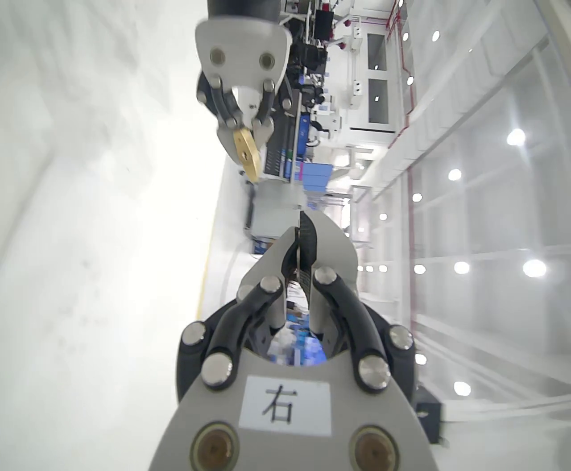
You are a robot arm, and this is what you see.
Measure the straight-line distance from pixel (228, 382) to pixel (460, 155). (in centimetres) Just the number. 519.7
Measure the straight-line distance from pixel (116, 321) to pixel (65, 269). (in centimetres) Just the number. 10.1
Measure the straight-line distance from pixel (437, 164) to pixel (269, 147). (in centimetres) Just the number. 372.6
